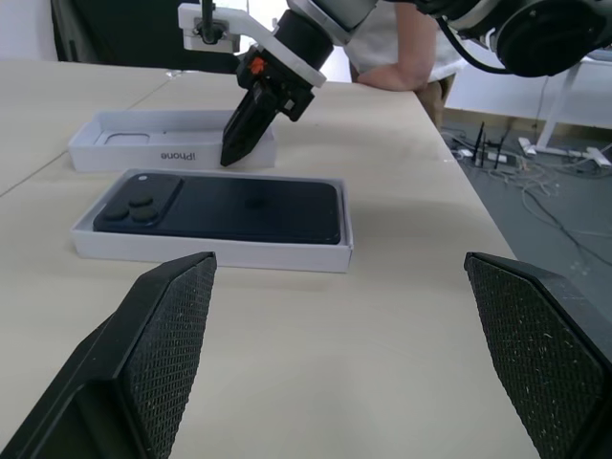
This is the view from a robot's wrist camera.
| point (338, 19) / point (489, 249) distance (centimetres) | 20.2 |
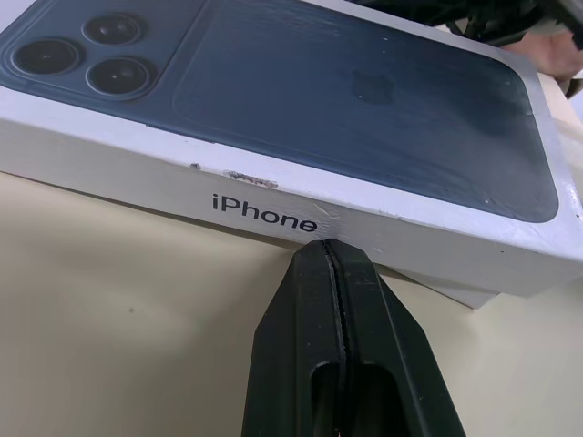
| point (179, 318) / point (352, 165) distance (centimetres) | 6.3 |
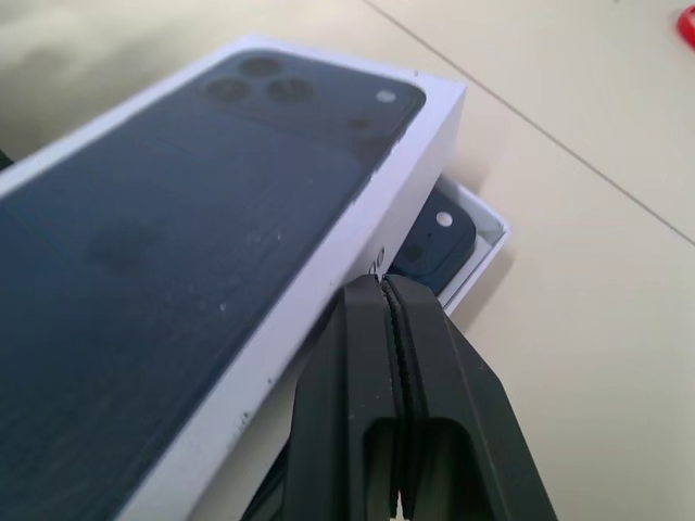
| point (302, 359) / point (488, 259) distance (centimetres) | 10.6 |
